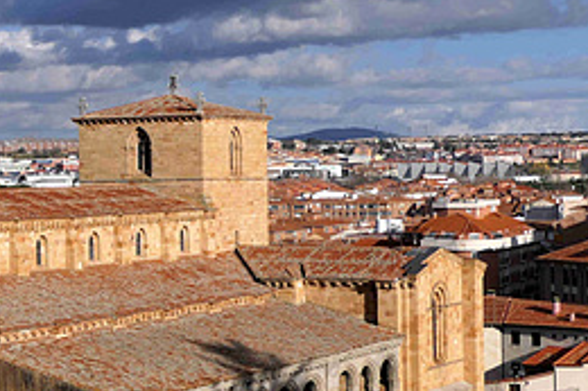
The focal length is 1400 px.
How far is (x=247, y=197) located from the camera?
54.3 meters

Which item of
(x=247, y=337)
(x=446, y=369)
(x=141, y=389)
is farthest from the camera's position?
(x=446, y=369)

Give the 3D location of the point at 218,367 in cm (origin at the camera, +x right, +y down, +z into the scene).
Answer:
(-205, 464, 3758)

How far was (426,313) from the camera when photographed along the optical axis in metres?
48.6

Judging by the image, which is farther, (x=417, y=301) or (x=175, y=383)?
(x=417, y=301)

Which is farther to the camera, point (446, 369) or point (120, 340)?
point (446, 369)

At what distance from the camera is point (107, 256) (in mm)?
45077

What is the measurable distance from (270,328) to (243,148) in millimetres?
12635

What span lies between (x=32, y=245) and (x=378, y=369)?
39.4ft

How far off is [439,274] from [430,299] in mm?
1110

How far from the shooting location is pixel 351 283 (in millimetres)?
48031

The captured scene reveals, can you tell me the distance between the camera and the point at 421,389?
47.4 m

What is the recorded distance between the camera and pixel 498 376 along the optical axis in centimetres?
6932

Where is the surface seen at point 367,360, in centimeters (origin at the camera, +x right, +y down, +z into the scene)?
(234, 528, 4469)

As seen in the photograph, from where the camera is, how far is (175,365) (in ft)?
121

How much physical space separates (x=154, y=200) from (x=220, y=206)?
13.7 feet

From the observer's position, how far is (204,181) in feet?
170

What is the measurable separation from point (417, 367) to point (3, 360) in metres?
17.9

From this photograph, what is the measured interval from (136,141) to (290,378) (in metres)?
16.5

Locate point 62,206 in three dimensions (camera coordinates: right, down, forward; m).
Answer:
(-7.20, 0.35, 43.10)

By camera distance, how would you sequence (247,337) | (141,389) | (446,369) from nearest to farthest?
(141,389)
(247,337)
(446,369)

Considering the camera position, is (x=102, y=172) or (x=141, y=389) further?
(x=102, y=172)

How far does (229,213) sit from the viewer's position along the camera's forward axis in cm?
5294
